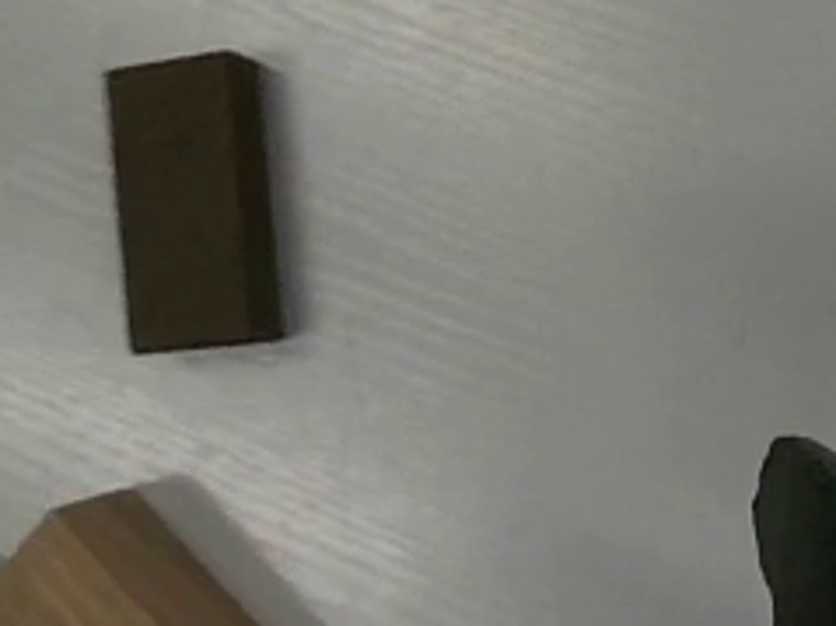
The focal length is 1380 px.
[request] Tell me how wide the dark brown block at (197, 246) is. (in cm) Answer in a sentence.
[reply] The width across the dark brown block at (197, 246) works out to 3.1 centimetres.
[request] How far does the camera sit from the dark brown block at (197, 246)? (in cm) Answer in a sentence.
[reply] Measured from the camera, the dark brown block at (197, 246) is 27.8 centimetres away.
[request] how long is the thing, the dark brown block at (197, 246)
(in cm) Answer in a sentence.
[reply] In real life, the dark brown block at (197, 246) is about 5.8 centimetres long.
